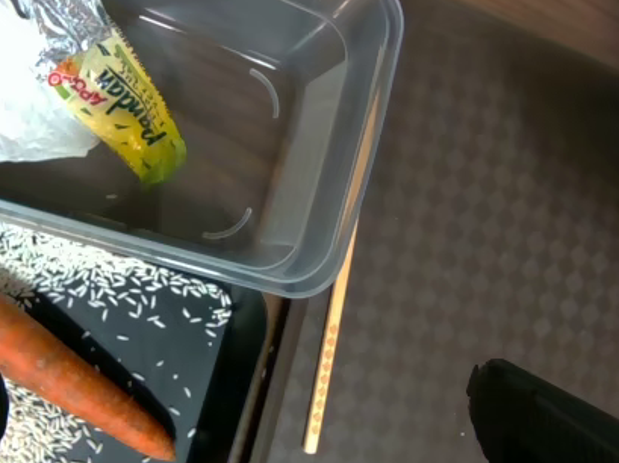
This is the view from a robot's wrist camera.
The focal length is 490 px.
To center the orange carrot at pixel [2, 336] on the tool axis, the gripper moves 11 cm to the left and 7 cm down.
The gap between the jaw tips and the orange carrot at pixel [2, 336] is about 17 cm.
